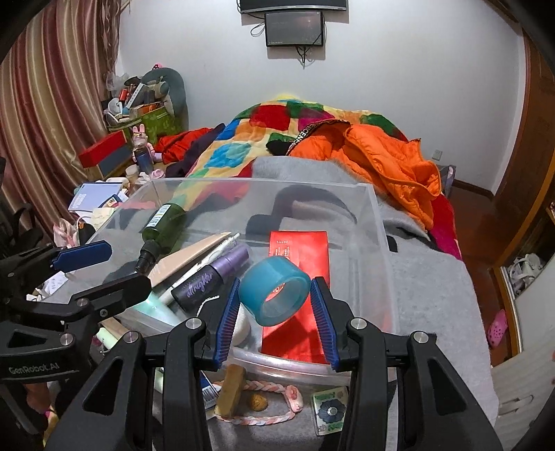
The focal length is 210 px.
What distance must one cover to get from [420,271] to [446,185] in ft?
5.03

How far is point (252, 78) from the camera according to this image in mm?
1352

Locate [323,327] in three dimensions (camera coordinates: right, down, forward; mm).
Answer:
(22, 43, 86)

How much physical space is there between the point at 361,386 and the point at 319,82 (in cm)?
170.8

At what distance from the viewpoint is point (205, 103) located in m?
1.55

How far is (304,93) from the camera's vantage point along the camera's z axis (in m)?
1.37

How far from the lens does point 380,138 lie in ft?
1.35

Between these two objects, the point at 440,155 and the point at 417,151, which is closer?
the point at 417,151

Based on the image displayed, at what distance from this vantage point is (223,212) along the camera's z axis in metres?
0.24

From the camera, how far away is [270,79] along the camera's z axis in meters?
1.34

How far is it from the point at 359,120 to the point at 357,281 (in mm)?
798

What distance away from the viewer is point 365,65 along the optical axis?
3.565 ft

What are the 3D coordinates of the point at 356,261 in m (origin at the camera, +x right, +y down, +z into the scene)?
(0.081, 0.030, 0.196)

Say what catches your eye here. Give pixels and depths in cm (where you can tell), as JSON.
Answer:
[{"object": "teal translucent tape roll", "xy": [274, 295]}, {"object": "patchwork quilt", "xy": [243, 146], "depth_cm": 65.7}, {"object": "braided pink-and-white cord", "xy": [267, 419]}, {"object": "orange padded jacket", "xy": [385, 156], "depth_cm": 37.3}]

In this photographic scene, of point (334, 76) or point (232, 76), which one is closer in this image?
point (334, 76)

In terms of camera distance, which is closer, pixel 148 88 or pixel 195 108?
pixel 148 88

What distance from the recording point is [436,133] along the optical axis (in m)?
1.25

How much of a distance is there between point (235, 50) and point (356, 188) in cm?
170.7
